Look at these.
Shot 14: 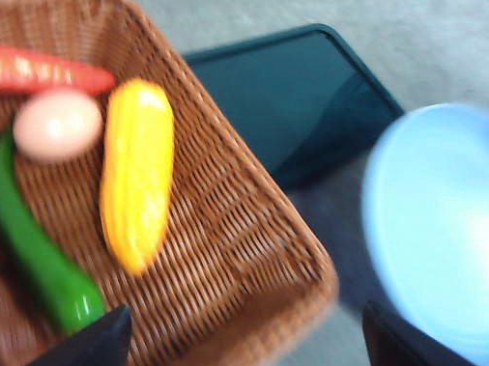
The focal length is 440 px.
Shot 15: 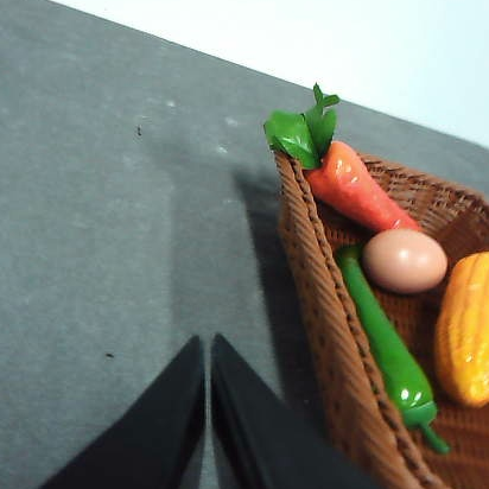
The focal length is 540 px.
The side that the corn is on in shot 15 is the right.
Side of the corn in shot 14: left.
